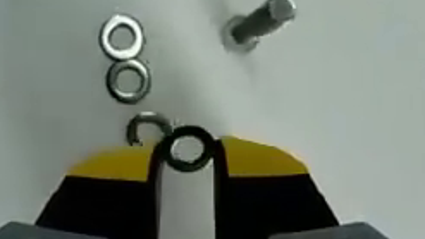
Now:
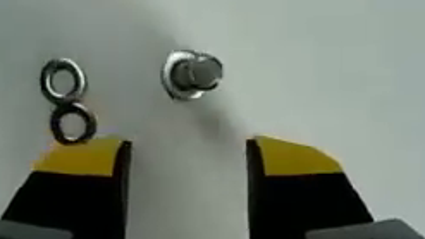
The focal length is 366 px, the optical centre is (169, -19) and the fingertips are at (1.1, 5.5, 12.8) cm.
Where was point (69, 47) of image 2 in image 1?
[128, 6]
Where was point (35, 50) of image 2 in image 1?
[94, 8]
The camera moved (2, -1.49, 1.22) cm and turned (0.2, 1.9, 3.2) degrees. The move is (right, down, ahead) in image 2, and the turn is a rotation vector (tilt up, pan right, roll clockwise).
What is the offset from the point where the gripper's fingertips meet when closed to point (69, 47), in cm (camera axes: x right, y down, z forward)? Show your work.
Same point in image 1: (128, 6)
Lens distortion: too large to triangulate
Depth ~ 14.8 cm
Right of the camera ~ -4.2 cm
Down from the camera ~ 2.8 cm
Offset = (right, down, depth) - fingertips = (-4.2, 2.8, 14.8) - (1.1, 5.5, 12.8) = (-5.3, -2.7, 2.0) cm
Would closing now pinch that exact spot? no
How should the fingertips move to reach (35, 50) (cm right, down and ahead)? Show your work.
Same point in image 1: (94, 8)
Lens distortion: too large to triangulate
Depth ~ 14.7 cm
Right of the camera ~ -5.8 cm
Down from the camera ~ 2.9 cm
Offset = (right, down, depth) - fingertips = (-5.8, 2.9, 14.7) - (1.1, 5.5, 12.8) = (-6.9, -2.6, 1.9) cm
Would closing now pinch that exact spot? no
